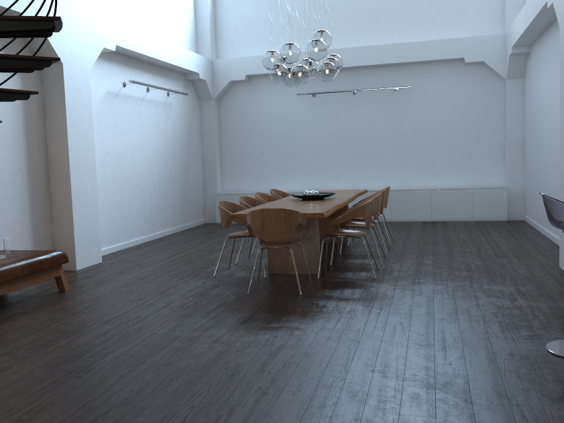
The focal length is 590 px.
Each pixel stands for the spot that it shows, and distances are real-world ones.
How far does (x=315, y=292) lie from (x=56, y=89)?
4.09 metres

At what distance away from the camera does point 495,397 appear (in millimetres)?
3180

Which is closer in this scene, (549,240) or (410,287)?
(410,287)

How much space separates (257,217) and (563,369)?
2982 millimetres

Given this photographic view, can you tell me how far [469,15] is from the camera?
1111 cm

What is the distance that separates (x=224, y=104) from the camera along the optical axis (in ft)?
40.7

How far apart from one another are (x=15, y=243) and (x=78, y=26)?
2.85m

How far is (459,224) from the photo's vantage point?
10.7m

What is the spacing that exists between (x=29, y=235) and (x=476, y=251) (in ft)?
18.2

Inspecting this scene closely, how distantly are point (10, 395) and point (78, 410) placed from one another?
20.8 inches

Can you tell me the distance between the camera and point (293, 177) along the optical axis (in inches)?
481

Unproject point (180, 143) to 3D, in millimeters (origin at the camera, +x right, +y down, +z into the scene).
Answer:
(-1936, -1298, 11221)

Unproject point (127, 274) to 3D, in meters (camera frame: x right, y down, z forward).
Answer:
(-1.83, 0.74, 6.97)

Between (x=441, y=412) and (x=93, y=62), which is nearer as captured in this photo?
(x=441, y=412)

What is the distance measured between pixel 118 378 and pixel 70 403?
40 centimetres

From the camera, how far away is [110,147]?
28.7 feet

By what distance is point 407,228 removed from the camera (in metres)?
10.4

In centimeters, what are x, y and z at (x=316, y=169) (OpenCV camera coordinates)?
(70, -86, 1207)

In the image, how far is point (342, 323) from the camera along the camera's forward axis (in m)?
4.65

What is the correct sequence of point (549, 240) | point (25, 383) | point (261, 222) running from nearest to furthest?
point (25, 383)
point (261, 222)
point (549, 240)

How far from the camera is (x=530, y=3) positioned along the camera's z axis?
8166 mm

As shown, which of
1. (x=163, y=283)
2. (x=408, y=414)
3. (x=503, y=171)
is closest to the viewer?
(x=408, y=414)
